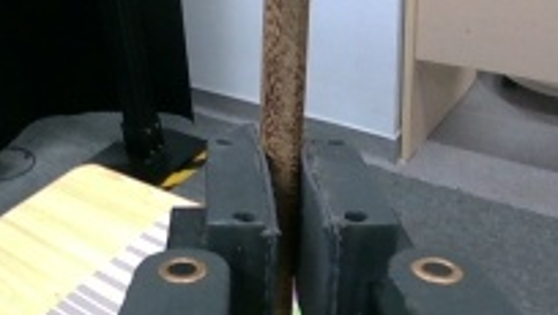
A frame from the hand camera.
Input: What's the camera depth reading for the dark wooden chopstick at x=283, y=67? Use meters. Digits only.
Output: 0.09
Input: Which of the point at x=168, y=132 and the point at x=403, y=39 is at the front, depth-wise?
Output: point at x=403, y=39
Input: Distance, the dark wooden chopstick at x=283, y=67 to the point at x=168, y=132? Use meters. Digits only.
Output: 1.87
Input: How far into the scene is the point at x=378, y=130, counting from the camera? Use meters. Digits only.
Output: 1.77
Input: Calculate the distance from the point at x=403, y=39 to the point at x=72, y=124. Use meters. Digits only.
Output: 1.16
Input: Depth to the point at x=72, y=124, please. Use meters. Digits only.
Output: 2.03
